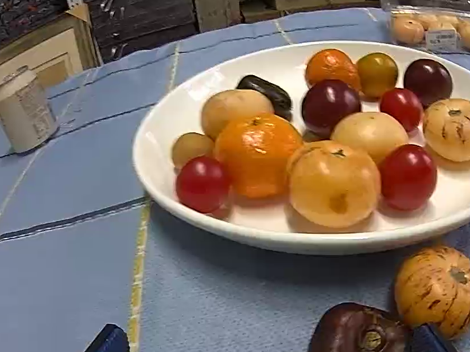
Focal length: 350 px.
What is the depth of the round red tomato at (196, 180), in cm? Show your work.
Real span: about 2.6 cm
Endpoints: (179, 172), (228, 196)
Span in pixels = sqrt((228 - 179)^2 + (196 - 172)^2) = 55 px
Distance from the camera = focal length * real span / span in pixels = 350 * 2.6 / 55 = 16.5 cm
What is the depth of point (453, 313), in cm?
11.2
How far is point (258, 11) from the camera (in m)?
1.16
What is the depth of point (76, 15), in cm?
93.2
